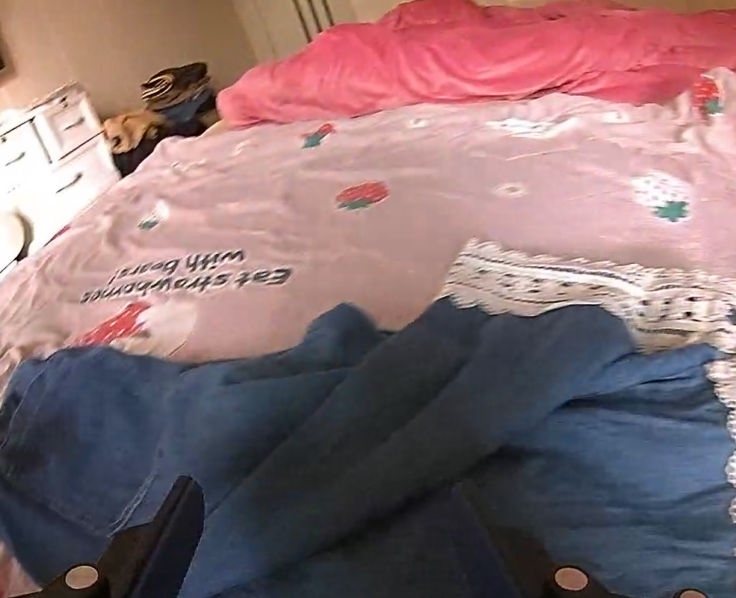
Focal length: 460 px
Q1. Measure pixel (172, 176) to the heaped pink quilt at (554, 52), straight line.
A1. About 0.697 m.

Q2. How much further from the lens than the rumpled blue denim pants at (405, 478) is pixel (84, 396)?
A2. 0.076 m more distance.

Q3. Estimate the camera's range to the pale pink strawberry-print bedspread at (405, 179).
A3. Roughly 0.480 m.

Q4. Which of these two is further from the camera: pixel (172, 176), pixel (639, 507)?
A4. pixel (172, 176)

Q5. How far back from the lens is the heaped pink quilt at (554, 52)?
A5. It's about 0.671 m away.

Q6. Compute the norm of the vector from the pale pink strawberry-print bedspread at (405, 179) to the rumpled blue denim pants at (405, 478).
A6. Straight line: 0.366 m.

